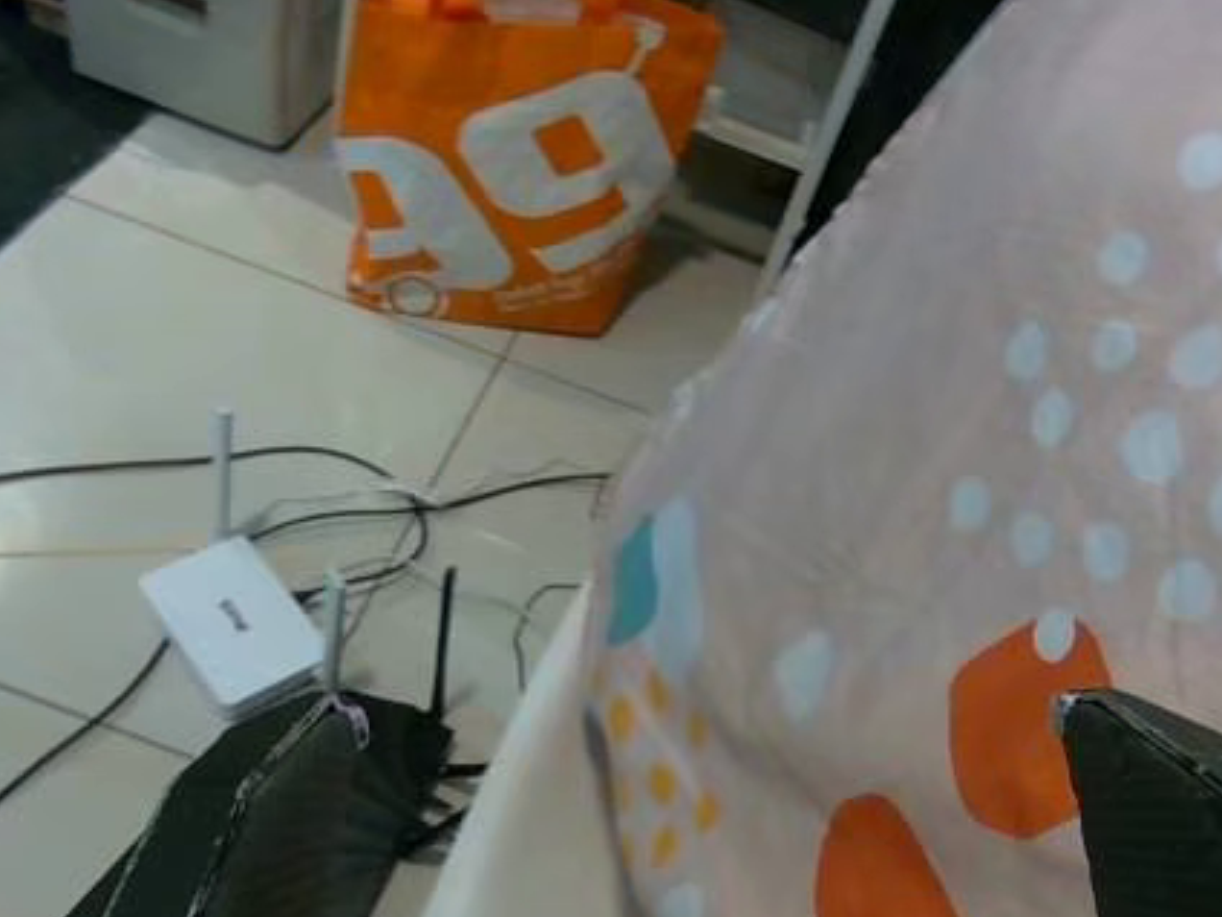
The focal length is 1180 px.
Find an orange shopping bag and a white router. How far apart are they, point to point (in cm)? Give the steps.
Orange shopping bag: at (523, 93), depth ≈ 108.3 cm
White router: at (240, 630), depth ≈ 96.7 cm
Gap across the image ≈ 54.0 cm
Depth gap = 108.3 − 96.7 = 11.6 cm
Straight-line distance = √(gap across the image² + depth gap²) = √(54.0² + 11.6²) = 55.2 cm
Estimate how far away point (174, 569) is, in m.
0.986
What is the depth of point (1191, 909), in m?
0.088
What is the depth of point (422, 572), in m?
1.075
